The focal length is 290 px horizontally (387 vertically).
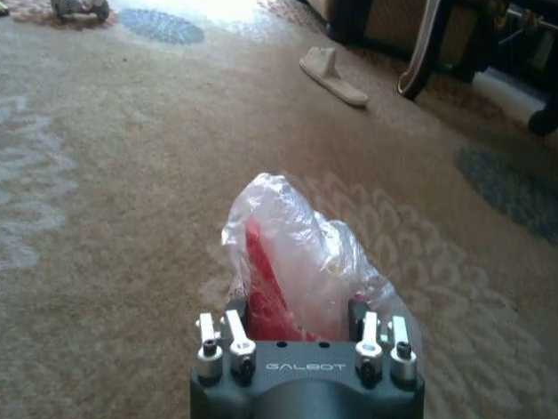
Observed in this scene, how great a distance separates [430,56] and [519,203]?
1.561 ft

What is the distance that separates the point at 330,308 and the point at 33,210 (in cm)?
31.9

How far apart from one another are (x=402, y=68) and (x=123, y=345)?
1.423 m

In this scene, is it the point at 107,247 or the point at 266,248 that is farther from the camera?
the point at 107,247

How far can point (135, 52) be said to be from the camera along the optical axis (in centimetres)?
66.2

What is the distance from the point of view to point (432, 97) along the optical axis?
43.99 inches

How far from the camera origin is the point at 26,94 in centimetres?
44.2

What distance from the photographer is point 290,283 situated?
0.190m

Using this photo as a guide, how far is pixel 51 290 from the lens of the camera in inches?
10.03

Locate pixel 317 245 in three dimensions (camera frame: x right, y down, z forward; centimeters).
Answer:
(2.7, 1.9, 20.1)

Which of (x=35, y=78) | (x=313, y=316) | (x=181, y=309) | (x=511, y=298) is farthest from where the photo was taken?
(x=35, y=78)

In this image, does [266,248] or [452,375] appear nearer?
[266,248]

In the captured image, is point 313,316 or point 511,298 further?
point 511,298

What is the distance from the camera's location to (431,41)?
93.9 centimetres

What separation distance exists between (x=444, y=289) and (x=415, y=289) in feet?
0.160

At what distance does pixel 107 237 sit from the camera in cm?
30.7

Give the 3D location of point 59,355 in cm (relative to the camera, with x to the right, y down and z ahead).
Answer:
(-17.0, 8.5, 22.3)

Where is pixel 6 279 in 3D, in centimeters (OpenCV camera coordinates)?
(-23.6, 4.6, 25.2)

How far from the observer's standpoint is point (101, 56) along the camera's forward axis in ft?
1.960

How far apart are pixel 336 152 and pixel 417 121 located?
0.432 m

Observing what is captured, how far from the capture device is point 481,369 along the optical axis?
1.039 feet

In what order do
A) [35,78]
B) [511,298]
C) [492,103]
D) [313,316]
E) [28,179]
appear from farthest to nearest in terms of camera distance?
[492,103]
[35,78]
[511,298]
[28,179]
[313,316]

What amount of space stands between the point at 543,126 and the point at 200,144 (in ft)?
4.592
